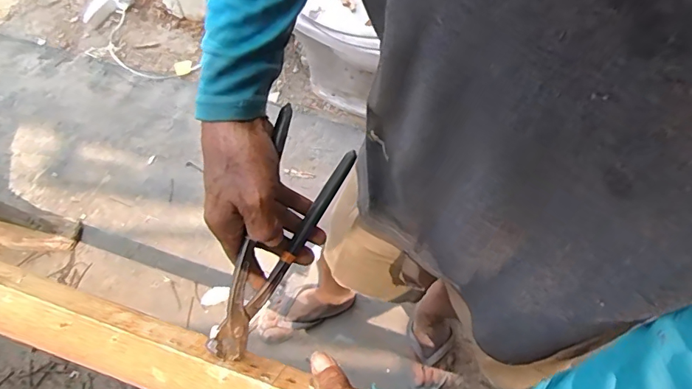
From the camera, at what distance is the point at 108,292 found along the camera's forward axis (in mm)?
1232

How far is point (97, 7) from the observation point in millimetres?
1739

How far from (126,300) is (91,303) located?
2.871 feet

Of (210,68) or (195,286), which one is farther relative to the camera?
(195,286)

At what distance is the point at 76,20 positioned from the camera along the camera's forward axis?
176.7 cm

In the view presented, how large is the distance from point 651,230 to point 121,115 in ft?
5.234

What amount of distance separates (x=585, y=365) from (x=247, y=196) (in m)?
0.250

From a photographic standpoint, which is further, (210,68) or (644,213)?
(210,68)

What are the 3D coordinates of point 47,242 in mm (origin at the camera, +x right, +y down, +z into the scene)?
(-806, 130, 1290)

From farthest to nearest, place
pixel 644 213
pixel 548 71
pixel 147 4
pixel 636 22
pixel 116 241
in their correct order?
pixel 147 4 > pixel 116 241 > pixel 644 213 > pixel 548 71 > pixel 636 22

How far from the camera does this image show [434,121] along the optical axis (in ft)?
1.026

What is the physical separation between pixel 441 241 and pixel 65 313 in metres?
0.344

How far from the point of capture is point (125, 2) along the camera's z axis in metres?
1.761

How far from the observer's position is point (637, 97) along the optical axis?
180 millimetres

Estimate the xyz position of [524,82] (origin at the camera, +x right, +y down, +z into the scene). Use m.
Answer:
(0.082, -0.051, 0.219)

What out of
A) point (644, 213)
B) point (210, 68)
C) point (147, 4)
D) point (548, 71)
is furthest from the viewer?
point (147, 4)

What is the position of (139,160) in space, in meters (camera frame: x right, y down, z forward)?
(-0.630, -0.104, 1.454)

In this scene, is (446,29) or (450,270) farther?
(450,270)

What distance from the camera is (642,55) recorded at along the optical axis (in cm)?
16.5

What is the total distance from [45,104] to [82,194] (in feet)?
1.334

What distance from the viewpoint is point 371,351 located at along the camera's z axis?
1163 mm

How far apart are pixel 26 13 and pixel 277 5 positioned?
1.921m

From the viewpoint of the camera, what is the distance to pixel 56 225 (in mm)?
1320
